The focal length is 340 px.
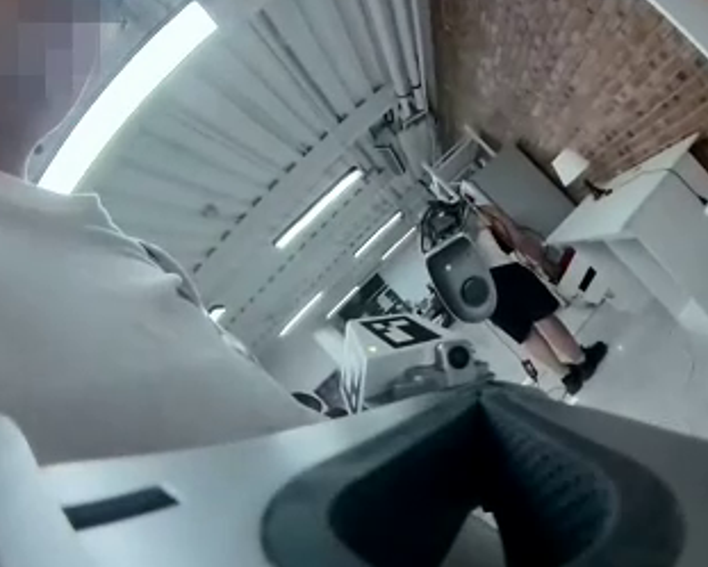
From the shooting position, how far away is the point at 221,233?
367.9 centimetres

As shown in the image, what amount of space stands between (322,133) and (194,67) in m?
1.568

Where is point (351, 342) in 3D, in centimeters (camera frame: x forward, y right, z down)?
(27.6, -0.2, 4.6)

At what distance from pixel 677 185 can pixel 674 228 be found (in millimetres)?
180

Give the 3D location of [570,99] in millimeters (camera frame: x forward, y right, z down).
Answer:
(1459, 1144, -1024)

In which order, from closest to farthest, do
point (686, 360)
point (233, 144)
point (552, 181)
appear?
point (686, 360) → point (552, 181) → point (233, 144)

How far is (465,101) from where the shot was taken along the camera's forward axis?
105.81 inches

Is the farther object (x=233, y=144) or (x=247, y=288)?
(x=247, y=288)

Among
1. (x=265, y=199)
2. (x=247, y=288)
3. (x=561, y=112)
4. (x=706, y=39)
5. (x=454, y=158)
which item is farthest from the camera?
(x=247, y=288)

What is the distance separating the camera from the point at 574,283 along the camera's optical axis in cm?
181.2

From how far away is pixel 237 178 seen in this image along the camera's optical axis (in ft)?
10.240

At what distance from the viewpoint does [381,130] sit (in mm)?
3725

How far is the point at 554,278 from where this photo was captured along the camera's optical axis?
75.12 inches

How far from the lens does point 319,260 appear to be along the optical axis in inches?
198.12

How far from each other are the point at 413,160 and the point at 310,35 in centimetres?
240.3

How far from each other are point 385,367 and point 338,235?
4752mm

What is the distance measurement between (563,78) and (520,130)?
910 millimetres

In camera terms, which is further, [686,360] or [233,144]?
[233,144]

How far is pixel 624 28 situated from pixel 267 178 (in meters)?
3.190

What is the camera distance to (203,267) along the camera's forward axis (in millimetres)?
3888

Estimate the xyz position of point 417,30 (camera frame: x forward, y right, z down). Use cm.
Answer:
(204.4, 33.9, -178.7)

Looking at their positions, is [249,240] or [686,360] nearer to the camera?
[686,360]

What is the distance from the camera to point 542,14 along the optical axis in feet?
3.765
